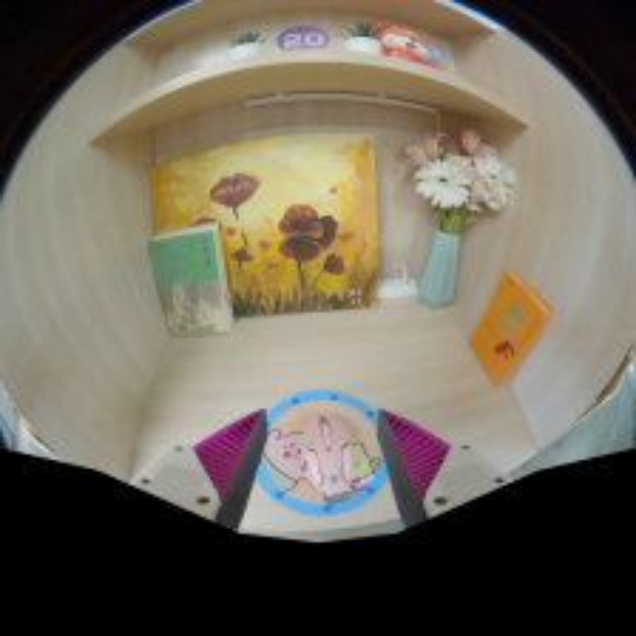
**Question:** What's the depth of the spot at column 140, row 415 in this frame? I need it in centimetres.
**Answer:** Roughly 36.2 cm.

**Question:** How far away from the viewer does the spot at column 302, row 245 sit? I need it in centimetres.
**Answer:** Roughly 50.4 cm.

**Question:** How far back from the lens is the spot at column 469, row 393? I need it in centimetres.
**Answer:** Roughly 39.0 cm.

